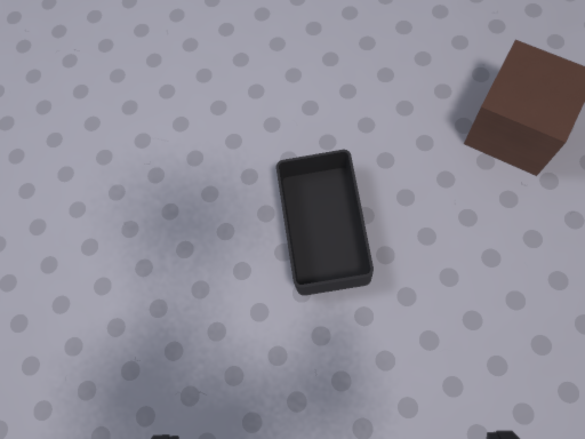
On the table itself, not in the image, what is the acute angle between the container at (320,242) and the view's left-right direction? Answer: 82°
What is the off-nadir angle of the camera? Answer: 18°
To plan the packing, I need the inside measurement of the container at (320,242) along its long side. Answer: 7.2cm
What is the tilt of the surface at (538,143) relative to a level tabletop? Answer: 90°
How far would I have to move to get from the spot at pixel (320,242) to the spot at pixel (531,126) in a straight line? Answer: 13.1cm
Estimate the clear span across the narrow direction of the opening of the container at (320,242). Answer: 4.0cm
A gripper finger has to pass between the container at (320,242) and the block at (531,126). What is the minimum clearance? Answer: 7.1cm
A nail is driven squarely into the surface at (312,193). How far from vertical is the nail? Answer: 0°
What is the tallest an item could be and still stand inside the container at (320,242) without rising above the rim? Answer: 2.3cm
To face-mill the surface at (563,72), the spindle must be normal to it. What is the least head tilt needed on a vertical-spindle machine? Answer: 0°
